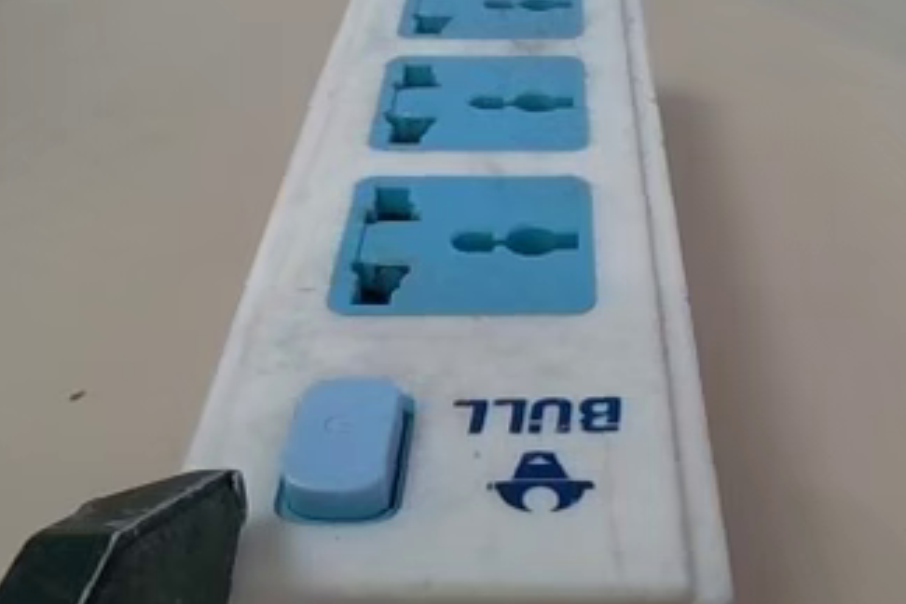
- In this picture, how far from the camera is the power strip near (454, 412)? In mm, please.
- 117mm
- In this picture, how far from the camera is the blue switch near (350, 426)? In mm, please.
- 110mm
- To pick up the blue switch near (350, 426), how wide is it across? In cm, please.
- 1.1cm
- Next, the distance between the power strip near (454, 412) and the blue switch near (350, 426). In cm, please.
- 1.3cm
